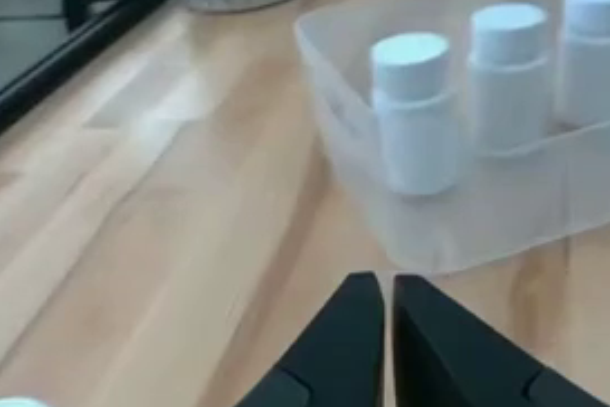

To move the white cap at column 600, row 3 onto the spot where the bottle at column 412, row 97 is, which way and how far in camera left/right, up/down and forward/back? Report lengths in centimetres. 10.1 centimetres left, 5.4 centimetres down, 5.6 centimetres back.
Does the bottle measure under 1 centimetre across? Nope.
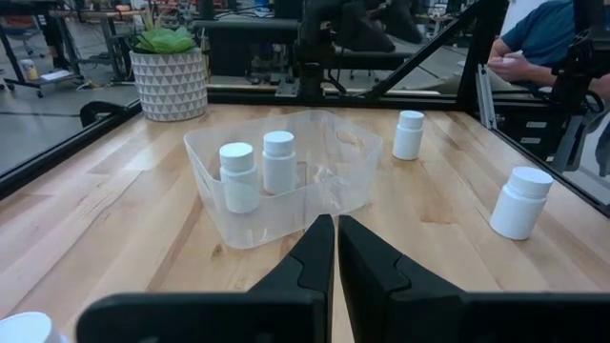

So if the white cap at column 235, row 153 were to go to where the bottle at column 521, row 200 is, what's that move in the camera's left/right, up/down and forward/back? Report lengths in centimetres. 29.3 centimetres right, 4.9 centimetres down, 0.3 centimetres back.
